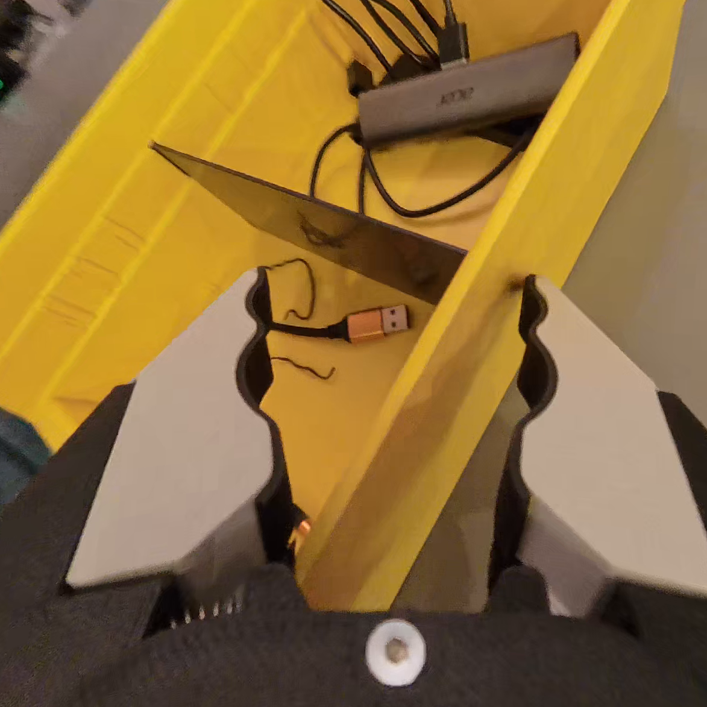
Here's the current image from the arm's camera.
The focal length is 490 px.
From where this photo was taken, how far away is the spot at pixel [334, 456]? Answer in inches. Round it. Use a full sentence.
The spot at pixel [334, 456] has a depth from the camera of 9 in.
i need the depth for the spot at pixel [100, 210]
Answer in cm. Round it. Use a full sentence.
From where the picture was taken, the spot at pixel [100, 210] is about 24 cm away.
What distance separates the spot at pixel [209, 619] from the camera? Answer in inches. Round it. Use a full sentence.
The spot at pixel [209, 619] lies at roughly 2 in from the camera.
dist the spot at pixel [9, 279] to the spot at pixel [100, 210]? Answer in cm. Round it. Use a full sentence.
distance from the spot at pixel [9, 279] to the spot at pixel [100, 210] is roughly 5 cm
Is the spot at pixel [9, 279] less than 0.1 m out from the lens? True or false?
False.
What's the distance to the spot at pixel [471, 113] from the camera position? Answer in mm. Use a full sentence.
Seen from the camera, the spot at pixel [471, 113] lies at a depth of 210 mm.
